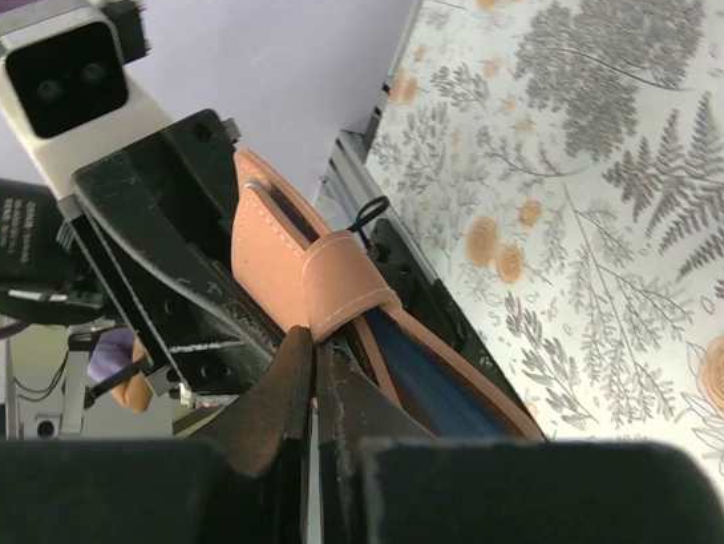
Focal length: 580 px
What's the distance from my viewpoint to the surface at (658, 206)?
A. 69.4 cm
B. 31.8 cm
C. 46.9 cm
D. 21.5 cm
-> B
What's the distance from my viewpoint to the surface at (41, 32)?
A. 19.1 cm
B. 13.2 cm
-> A
What's the distance from my viewpoint to the surface at (417, 17)?
A. 60.7 cm
B. 8.8 cm
C. 31.9 cm
D. 16.8 cm
-> A
What's the distance from my viewpoint to the surface at (591, 43)?
A. 119.7 cm
B. 55.1 cm
C. 37.3 cm
D. 81.2 cm
-> C
What's the distance from my viewpoint to the surface at (538, 358)?
A. 38.5 cm
B. 57.0 cm
-> A
